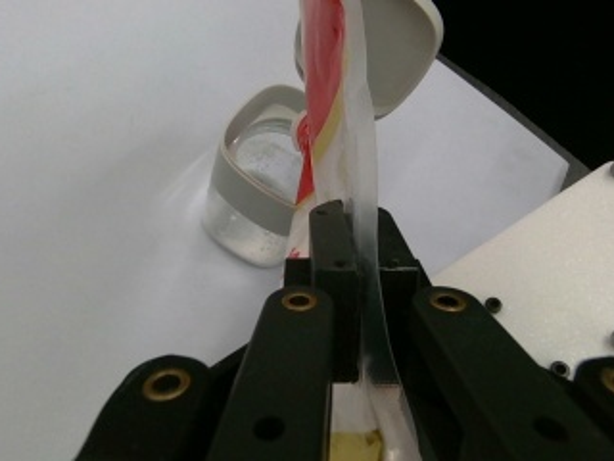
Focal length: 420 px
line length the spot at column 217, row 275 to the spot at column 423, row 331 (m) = 0.242
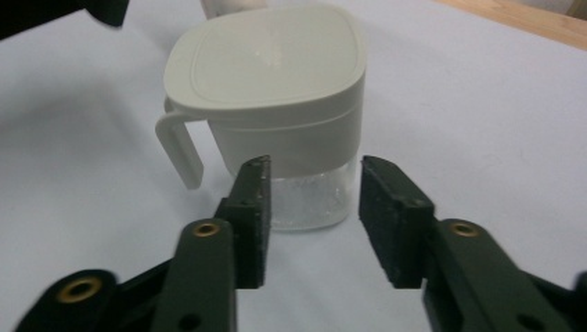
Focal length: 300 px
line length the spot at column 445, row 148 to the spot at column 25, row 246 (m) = 0.320
